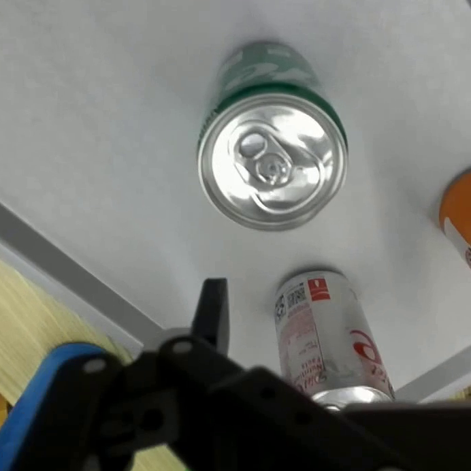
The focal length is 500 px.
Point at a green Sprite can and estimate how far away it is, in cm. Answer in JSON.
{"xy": [271, 145], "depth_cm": 17.9}
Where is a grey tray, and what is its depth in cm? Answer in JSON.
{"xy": [23, 103], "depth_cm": 26.4}
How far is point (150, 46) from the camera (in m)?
0.253
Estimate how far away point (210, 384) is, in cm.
9.7
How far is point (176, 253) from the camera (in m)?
0.315
